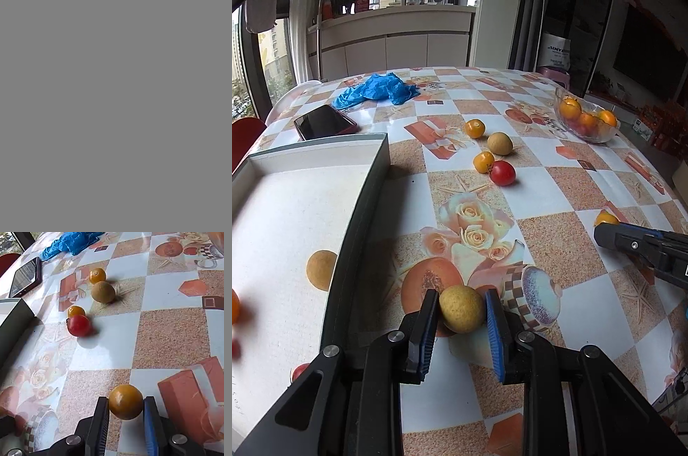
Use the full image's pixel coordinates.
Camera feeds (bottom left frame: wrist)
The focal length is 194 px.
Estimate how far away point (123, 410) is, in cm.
11.1
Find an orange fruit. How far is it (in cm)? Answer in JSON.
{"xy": [126, 401], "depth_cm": 11.1}
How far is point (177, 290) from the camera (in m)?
0.195
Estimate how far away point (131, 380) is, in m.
0.152
